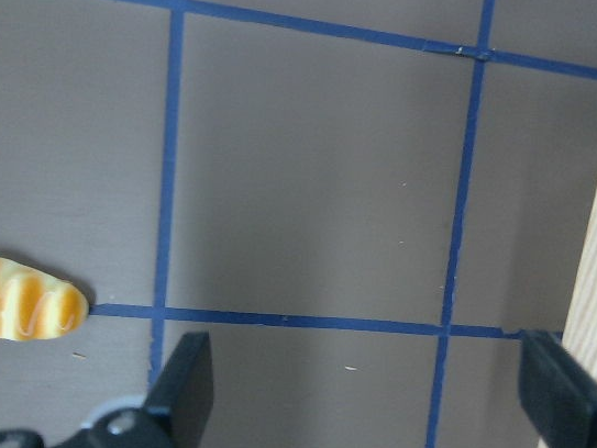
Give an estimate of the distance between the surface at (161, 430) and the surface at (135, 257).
323mm
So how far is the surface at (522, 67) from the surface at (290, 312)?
282mm
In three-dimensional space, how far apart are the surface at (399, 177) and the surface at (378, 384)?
180mm
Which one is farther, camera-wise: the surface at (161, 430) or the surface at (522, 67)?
the surface at (522, 67)
